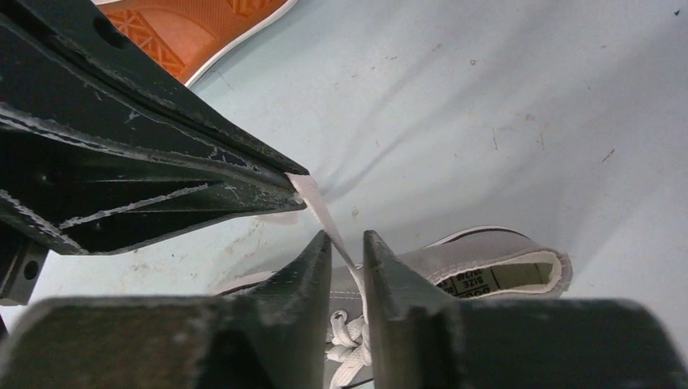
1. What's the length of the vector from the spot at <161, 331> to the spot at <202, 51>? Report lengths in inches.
roughly 11.1 in
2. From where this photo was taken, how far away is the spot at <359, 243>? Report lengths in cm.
roughly 24.7 cm
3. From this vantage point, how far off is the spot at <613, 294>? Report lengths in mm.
roughly 204 mm
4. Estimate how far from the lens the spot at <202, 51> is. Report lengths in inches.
roughly 10.5 in
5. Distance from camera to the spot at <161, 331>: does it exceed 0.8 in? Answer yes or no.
yes
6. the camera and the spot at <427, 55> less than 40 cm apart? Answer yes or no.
yes
